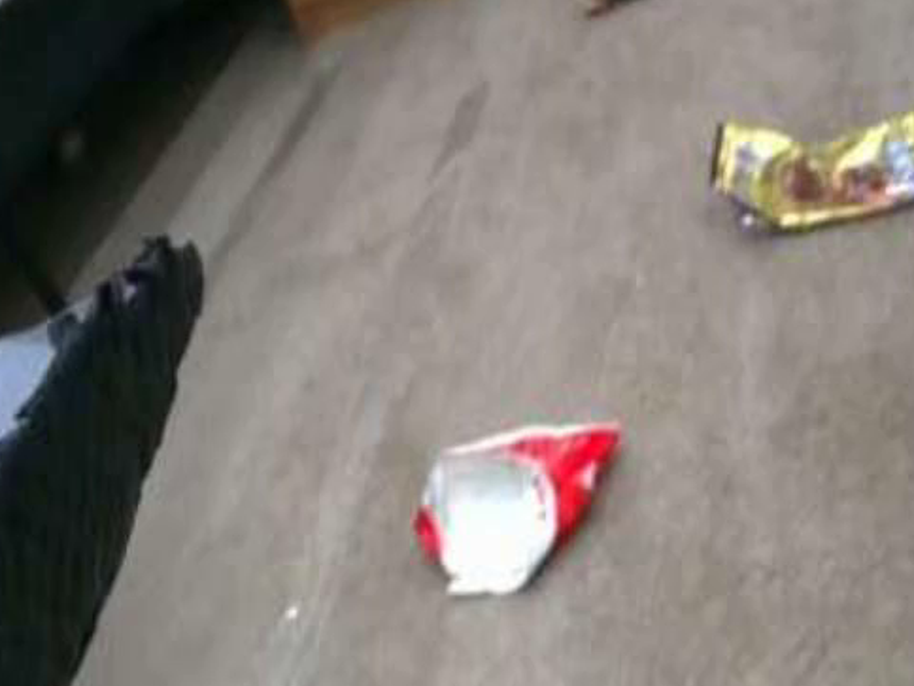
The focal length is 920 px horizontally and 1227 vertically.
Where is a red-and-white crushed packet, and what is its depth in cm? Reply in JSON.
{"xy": [510, 492], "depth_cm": 67.9}
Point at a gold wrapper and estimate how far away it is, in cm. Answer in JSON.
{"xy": [888, 167], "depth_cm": 77.8}
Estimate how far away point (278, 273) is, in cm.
113.8
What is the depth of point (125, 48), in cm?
138.5
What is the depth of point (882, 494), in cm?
59.3
